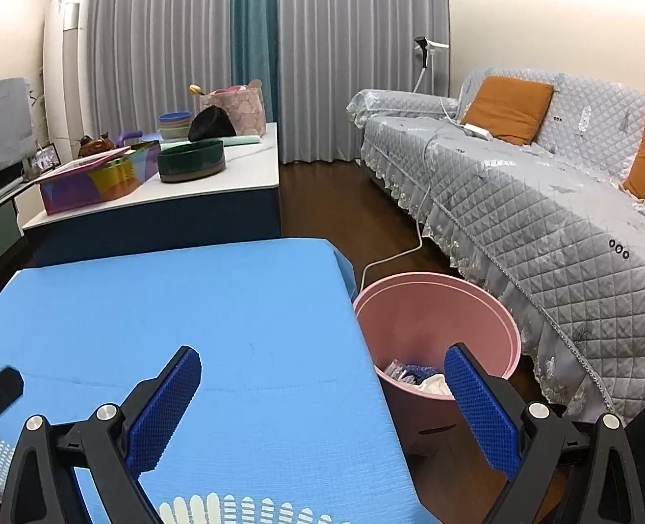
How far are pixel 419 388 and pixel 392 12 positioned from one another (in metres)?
2.50

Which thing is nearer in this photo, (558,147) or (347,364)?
(347,364)

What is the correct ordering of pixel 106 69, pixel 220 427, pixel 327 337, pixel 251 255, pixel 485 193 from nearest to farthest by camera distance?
pixel 220 427 < pixel 327 337 < pixel 251 255 < pixel 485 193 < pixel 106 69

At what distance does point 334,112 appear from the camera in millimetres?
2095

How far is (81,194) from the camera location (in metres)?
0.44

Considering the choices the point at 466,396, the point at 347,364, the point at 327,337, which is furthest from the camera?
the point at 327,337

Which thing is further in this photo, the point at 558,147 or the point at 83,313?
the point at 558,147

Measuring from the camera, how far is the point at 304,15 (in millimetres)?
1661

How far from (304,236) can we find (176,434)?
3.405 feet

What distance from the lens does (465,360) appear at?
94 mm

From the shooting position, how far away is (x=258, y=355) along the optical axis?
0.990ft

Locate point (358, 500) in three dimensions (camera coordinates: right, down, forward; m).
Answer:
(0.027, 0.178, 0.173)

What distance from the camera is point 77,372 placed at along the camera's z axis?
25.3cm

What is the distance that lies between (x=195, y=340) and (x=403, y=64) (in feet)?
8.01

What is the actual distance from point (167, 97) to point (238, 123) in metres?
1.49

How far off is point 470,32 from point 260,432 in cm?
251.2

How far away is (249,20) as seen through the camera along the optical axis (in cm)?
157.3

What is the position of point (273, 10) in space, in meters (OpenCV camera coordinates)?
(-0.350, -1.820, 1.594)

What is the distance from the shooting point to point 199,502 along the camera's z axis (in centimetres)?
16.3

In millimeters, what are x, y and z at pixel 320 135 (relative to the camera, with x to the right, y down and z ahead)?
(-14, -979, 2188)

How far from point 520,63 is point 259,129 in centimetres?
151.9

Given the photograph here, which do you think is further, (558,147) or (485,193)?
(558,147)

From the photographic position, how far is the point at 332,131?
2178 millimetres
